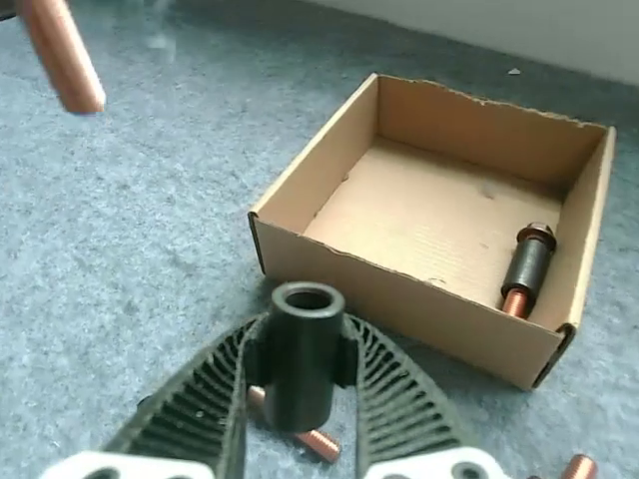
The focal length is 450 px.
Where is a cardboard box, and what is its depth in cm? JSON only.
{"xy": [404, 204], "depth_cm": 29.1}
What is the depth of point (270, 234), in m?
0.222
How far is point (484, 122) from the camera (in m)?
0.291
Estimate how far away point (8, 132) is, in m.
0.373
